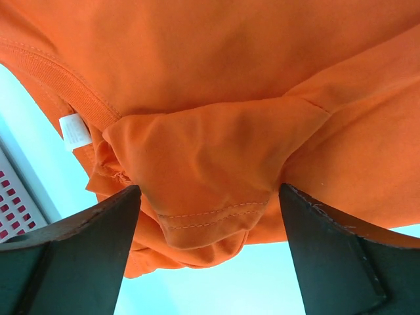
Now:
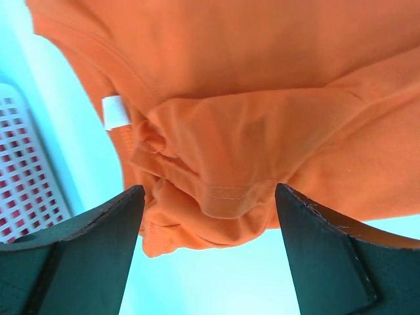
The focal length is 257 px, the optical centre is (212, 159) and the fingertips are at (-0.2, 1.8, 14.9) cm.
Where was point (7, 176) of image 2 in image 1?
out of view
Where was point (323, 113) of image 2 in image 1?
[283, 126]
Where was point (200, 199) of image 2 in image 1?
[164, 229]
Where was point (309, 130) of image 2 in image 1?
[271, 146]
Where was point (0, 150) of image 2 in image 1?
out of view
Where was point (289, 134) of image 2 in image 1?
[251, 151]
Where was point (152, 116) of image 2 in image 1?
[106, 137]
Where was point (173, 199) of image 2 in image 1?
[140, 224]
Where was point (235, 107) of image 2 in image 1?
[191, 124]
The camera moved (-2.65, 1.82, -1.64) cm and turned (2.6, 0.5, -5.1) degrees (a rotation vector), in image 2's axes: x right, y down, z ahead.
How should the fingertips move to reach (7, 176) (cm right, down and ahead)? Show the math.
Same point in image 1: out of view, so can't triangulate
Depth ~ 24.5 cm
Right of the camera ~ -19.8 cm
Down from the camera ~ 1.6 cm
Offset = (right, down, depth) - fingertips = (-19.8, 1.6, 24.5) - (-0.2, 1.8, 14.9) = (-19.6, -0.2, 9.6) cm
Is that point where the fingertips would close? no
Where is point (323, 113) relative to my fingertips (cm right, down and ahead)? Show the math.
Same point in image 1: (283, 126)
Lens distortion: small
Without the rotation = (283, 126) rotated by (-2.6, -0.5, 5.1) degrees = (282, 144)
Disparity in x = 282 - 323 = -41 px
Pixels from centre = 282 - 212 = 70 px
Depth = (focal length * move right - pixels from centre * move ahead) / disparity = (257 * (-2.65) - 70 * (-1.64)) / (-41) = (-681.05 - (-114.8)) / (-41) = -566.25 / (-41) = 13.8 cm
Right of the camera = (x - centre x) * depth / focal length = (323 - 212) * 13.8 / 257 = 6.0 cm
Down from the camera = (y - centre y) * depth / focal length = (113 - 159) * 13.8 / 257 = -2.5 cm
Offset = (right, down, depth) - fingertips = (6.0, -2.5, 13.8) - (-0.2, 1.8, 14.9) = (6.2, -4.3, -1.1) cm
Is that point where the fingertips would close? no
